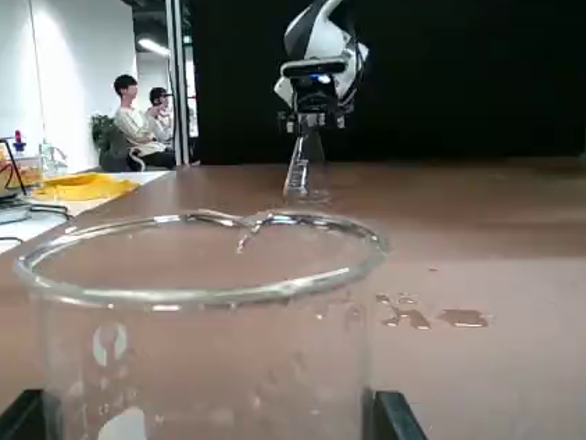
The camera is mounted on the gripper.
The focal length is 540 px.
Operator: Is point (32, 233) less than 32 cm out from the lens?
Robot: No
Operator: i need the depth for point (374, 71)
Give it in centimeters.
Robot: 151.0 cm
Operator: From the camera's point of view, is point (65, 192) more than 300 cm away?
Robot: No
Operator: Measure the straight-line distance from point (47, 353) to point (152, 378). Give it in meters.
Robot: 0.028 m
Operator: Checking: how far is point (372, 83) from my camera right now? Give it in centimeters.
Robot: 151.7 cm
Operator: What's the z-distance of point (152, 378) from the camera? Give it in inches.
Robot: 5.0 in
